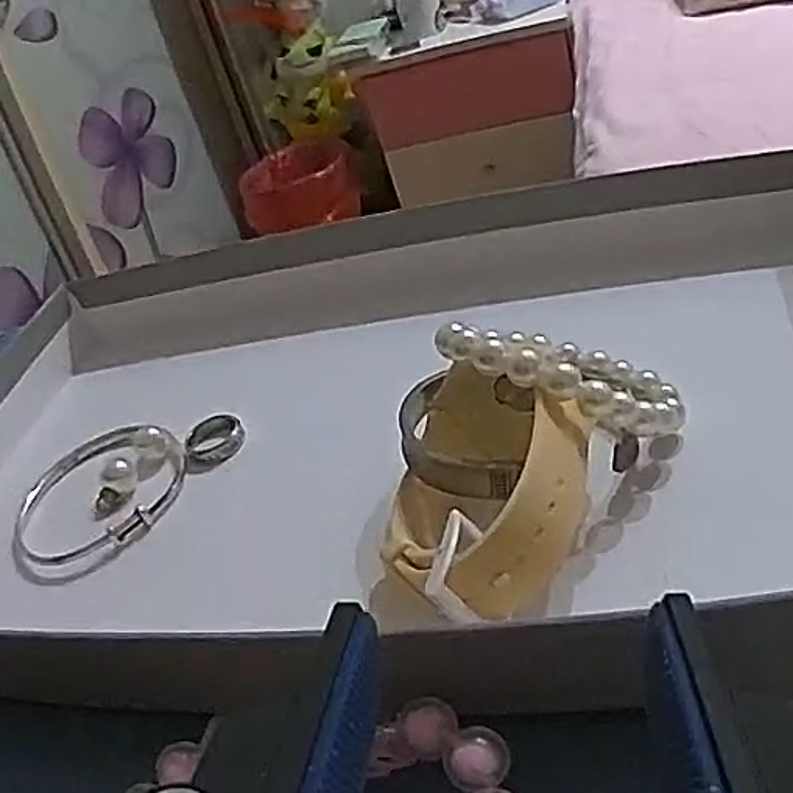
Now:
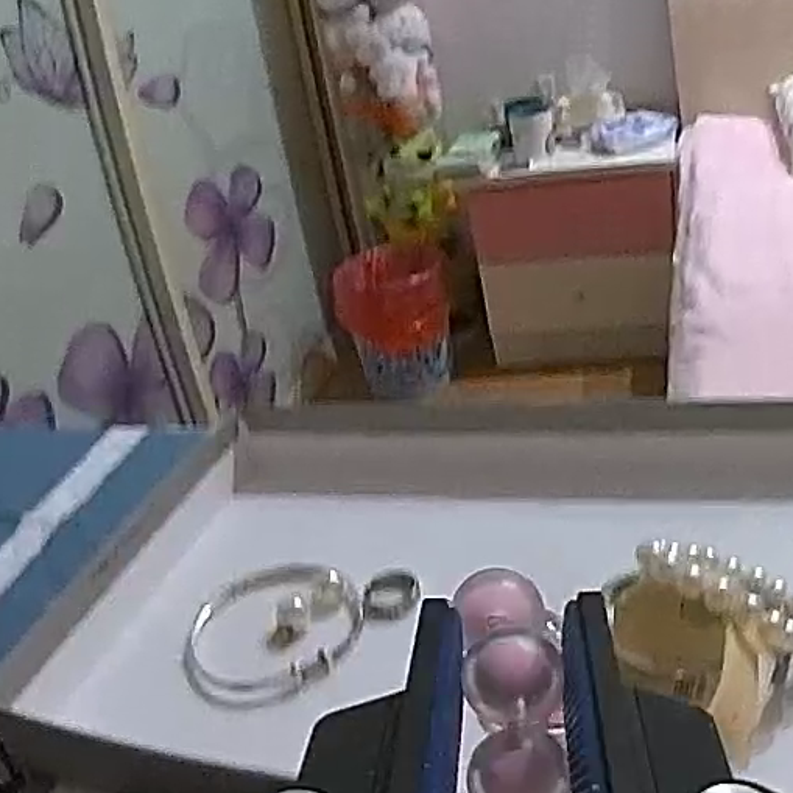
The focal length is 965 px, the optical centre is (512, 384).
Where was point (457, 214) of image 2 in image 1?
[355, 103]
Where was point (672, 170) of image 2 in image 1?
[565, 29]
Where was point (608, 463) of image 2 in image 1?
[442, 272]
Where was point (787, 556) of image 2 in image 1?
[637, 337]
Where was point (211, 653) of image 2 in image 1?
[38, 533]
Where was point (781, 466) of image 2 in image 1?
[629, 247]
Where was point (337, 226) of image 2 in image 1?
[239, 135]
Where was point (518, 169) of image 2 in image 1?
[409, 48]
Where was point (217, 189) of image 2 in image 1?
[108, 115]
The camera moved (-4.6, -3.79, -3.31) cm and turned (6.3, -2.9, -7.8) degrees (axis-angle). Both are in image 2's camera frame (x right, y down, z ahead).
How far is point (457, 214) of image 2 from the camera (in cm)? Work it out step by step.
In image 1: (355, 103)
Lens distortion: too large to triangulate
Depth ≈ 218.6 cm
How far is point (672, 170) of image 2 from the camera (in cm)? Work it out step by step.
In image 1: (565, 29)
Lens distortion: too large to triangulate
Depth ≈ 192.2 cm
